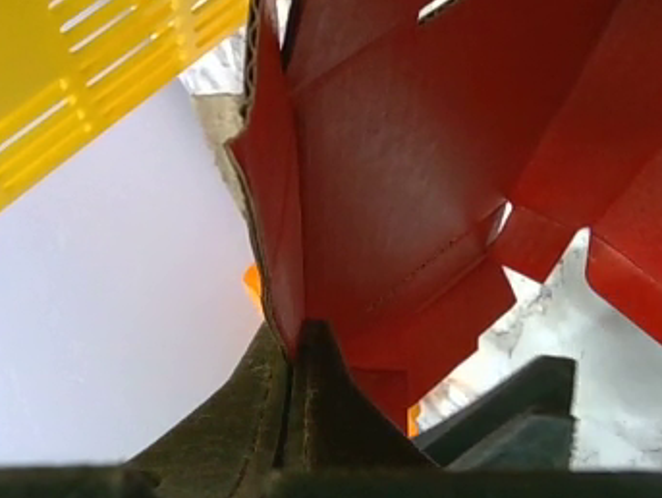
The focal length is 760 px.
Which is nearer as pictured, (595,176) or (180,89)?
(595,176)

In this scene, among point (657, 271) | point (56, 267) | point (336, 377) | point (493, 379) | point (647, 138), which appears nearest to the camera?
point (336, 377)

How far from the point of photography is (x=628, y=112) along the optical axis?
6.68 inches

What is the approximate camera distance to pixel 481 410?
251mm

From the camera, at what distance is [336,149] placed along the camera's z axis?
11.1cm

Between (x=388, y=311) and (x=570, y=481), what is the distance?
16.0 centimetres

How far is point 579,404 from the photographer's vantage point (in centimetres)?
36.1

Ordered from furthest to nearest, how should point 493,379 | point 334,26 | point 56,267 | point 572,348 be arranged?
point 56,267, point 493,379, point 572,348, point 334,26

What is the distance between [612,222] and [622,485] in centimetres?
18.2

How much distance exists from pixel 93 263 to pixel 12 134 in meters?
0.519

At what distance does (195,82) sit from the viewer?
71.9cm

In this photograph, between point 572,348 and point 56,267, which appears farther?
point 56,267

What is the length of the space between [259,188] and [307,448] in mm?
30

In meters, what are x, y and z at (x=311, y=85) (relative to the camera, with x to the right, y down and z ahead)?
(-0.002, -0.020, 0.094)

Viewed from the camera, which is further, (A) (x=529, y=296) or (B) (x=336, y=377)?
(A) (x=529, y=296)

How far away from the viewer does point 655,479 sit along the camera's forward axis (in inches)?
1.32

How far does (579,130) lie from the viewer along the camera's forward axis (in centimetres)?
18.0

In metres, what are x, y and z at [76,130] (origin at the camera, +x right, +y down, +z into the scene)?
(-0.104, -0.048, 0.308)

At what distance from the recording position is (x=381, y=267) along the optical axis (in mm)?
167

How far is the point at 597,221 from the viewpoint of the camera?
0.207 meters

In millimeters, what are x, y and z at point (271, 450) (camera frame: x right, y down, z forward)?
(-7, 23, 86)

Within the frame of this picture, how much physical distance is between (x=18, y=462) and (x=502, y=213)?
662mm

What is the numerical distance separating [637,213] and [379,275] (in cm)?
7.4
